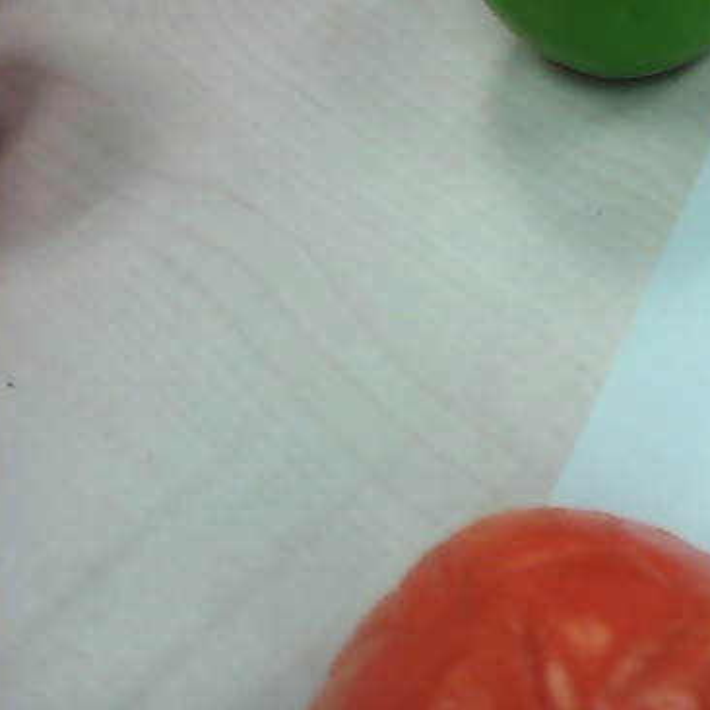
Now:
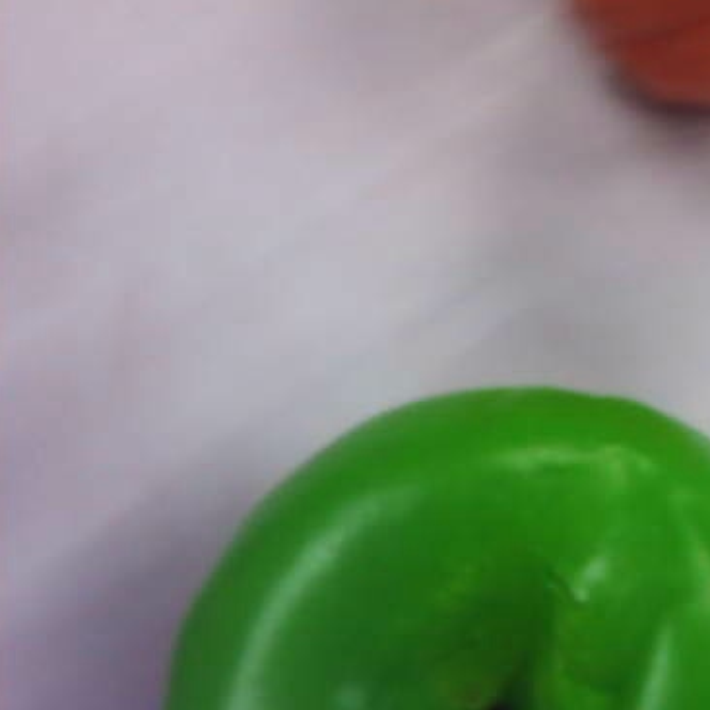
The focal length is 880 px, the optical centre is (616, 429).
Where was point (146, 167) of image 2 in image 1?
out of view
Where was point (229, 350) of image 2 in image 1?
out of view
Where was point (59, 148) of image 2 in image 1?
out of view
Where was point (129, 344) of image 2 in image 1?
out of view
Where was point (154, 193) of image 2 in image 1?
out of view
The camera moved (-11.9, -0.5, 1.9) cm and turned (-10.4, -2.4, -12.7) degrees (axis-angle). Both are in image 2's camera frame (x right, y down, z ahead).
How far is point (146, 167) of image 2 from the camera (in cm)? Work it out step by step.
In image 1: out of view, so can't triangulate
Depth: about 17.8 cm
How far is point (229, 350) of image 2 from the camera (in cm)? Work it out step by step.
In image 1: out of view, so can't triangulate
Depth: about 16.6 cm
